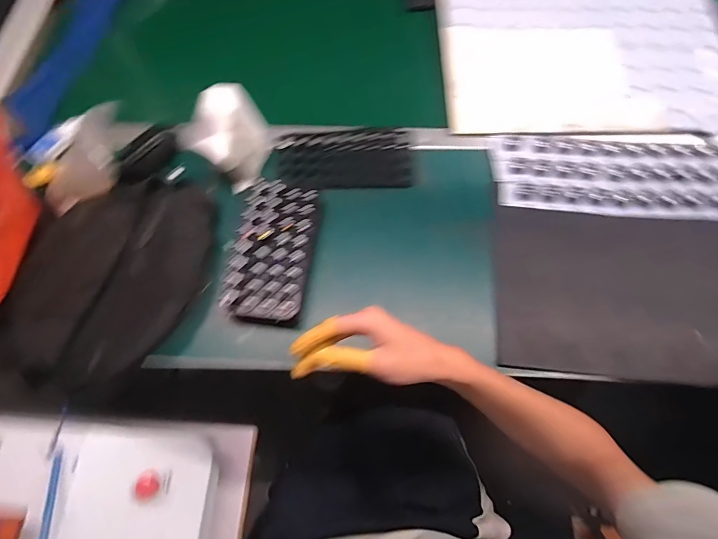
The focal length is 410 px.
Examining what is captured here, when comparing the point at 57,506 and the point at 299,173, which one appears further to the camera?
the point at 299,173

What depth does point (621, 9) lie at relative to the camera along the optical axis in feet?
2.427

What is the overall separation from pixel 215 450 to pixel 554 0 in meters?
1.032

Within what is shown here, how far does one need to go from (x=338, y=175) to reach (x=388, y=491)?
47.3cm

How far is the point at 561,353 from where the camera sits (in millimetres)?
514

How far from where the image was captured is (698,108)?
26.57 inches

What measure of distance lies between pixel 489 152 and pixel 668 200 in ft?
0.840

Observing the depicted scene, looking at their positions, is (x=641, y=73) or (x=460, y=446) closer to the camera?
(x=460, y=446)

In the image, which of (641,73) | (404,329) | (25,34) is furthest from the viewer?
(25,34)

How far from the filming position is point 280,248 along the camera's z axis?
55.2cm

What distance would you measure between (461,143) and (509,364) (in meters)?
0.347

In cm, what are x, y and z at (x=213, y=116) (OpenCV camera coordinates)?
(-19.1, -20.2, 53.9)

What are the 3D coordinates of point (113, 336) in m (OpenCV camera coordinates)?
(-0.328, 0.090, 0.548)

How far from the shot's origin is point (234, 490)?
2.144 ft

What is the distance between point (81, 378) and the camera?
533 mm

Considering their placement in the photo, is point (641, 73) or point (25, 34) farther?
point (25, 34)

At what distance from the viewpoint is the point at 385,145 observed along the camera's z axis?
25.05 inches

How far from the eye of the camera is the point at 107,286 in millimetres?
545

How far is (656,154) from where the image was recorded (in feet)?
1.985

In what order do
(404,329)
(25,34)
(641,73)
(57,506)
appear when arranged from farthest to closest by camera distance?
1. (25,34)
2. (641,73)
3. (57,506)
4. (404,329)

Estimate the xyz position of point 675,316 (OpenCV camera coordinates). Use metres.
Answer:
(0.434, 0.064, 0.562)

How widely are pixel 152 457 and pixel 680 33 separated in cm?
107.8

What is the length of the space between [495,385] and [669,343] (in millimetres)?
263
